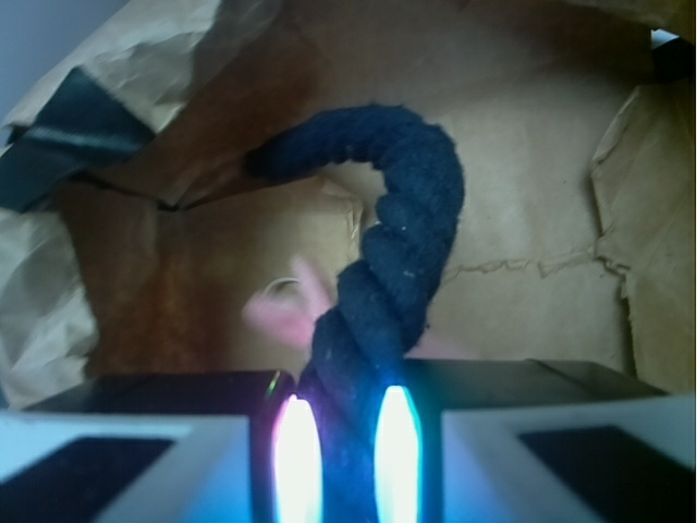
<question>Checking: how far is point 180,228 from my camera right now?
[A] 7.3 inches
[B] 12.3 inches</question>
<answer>[A] 7.3 inches</answer>
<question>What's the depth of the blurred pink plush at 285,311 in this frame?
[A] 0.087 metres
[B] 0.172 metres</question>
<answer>[B] 0.172 metres</answer>
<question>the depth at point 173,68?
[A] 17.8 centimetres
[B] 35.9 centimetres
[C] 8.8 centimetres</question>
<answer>[C] 8.8 centimetres</answer>
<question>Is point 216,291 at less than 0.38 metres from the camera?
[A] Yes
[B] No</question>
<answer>[A] Yes</answer>
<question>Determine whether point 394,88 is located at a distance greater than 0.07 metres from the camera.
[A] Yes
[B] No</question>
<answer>[A] Yes</answer>
